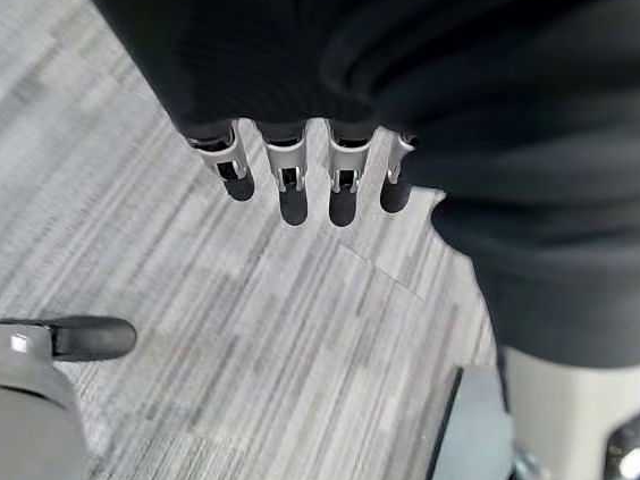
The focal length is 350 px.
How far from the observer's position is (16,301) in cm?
47.9

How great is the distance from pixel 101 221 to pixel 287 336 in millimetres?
349

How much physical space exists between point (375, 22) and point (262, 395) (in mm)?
646

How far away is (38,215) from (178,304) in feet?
0.73

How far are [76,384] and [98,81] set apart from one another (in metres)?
0.44

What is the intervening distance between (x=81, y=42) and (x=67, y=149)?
0.16 meters

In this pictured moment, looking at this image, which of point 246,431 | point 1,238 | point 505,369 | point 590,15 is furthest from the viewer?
point 246,431

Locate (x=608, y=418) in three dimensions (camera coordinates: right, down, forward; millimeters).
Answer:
(52, 32, 61)

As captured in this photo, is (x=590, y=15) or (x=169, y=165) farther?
(x=169, y=165)

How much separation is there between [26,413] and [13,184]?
0.42 m

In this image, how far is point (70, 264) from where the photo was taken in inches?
20.03

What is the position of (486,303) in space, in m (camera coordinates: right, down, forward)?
(0.032, 0.012, 0.068)

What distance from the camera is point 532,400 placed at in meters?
0.07

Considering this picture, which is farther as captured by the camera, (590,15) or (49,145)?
(49,145)

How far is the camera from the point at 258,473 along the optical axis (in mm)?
600

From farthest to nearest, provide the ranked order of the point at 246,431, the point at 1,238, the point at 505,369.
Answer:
1. the point at 246,431
2. the point at 1,238
3. the point at 505,369

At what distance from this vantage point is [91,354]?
484 mm

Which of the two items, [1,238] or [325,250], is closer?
[1,238]

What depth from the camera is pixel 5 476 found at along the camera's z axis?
16.9 centimetres

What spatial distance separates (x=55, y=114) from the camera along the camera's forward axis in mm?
523

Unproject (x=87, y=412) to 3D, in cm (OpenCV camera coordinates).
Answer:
(-32.9, 24.6, 49.8)

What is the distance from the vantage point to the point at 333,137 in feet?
0.45

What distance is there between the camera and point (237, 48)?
6.5 cm
